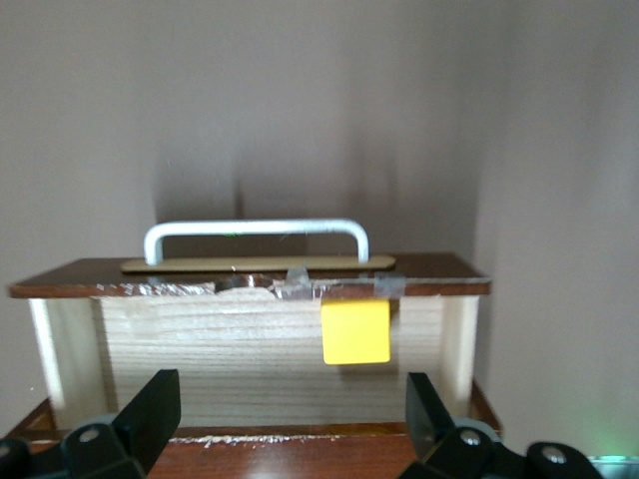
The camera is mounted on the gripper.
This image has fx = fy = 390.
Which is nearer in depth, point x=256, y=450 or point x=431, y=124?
Point x=256, y=450.

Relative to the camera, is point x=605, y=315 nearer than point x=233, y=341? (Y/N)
N.

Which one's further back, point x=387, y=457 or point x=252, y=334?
Point x=252, y=334.

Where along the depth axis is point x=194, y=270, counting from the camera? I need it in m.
0.285 m.

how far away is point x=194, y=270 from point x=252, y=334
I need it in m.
0.088 m.

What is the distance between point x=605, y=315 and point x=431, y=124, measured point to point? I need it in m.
0.315 m.

